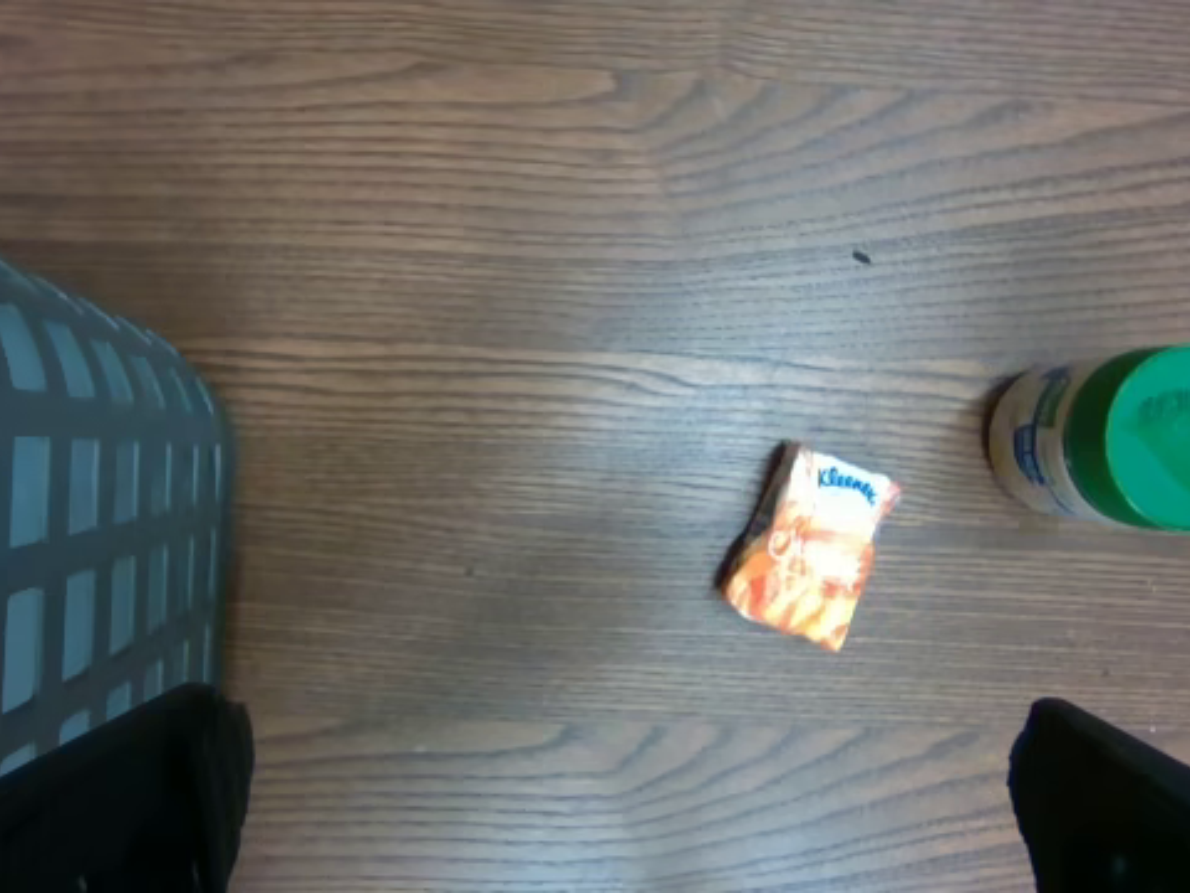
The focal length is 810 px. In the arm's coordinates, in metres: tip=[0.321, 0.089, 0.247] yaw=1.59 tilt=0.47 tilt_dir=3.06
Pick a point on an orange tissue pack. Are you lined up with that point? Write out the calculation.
Orange tissue pack: at (806, 546)
Spot straight below the gripper: (592, 533)
Error right in the image ≈ 0.086 m
Error up in the image ≈ -0.003 m
Image right, in the arm's axes = (cos(yaw), sin(yaw)) = (cos(1.59), sin(1.59)) = (-0.019, 1.000)
Image up, in the arm's axes = (-sin(yaw), cos(yaw)) = (-1.000, -0.019)
Move = error right × image right + error up × image up = 0.086 × (-0.019, 1.000) + (-0.003) × (-1.000, -0.019) = (0.001, 0.086) m
Target = tip + move = (0.321, 0.089) + (0.001, 0.086) = (0.322, 0.175) m
Distance to move = √(0.001² + 0.086²) = 0.086 m
Lined up (within 0.02 m)? 0.086 ≥ 0.02, so no
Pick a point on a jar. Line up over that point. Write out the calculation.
Jar: at (1136, 435)
Spot straight below the gripper: (592, 533)
Error right in the image ≈ 0.186 m
Error up in the image ≈ 0.042 m
Image right, in the arm's axes = (cos(yaw), sin(yaw)) = (cos(1.59), sin(1.59)) = (-0.019, 1.000)
Image up, in the arm's axes = (-sin(yaw), cos(yaw)) = (-1.000, -0.019)
Move = error right × image right + error up × image up = 0.186 × (-0.019, 1.000) + 0.042 × (-1.000, -0.019) = (-0.046, 0.185) m
Target = tip + move = (0.321, 0.089) + (-0.046, 0.185) = (0.275, 0.274) m
Distance to move = √((-0.046)² + 0.185²) = 0.191 m
Already lined up (within 0.02 m)? 0.191 ≥ 0.02, so no
